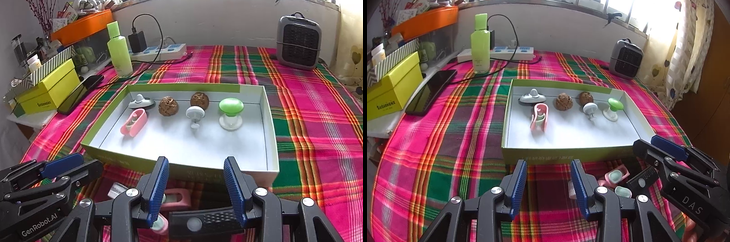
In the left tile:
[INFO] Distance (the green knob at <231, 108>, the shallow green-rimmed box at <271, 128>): 5.8 cm.
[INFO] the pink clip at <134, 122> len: 4.9 cm.
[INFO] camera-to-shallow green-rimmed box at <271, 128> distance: 17.2 cm.
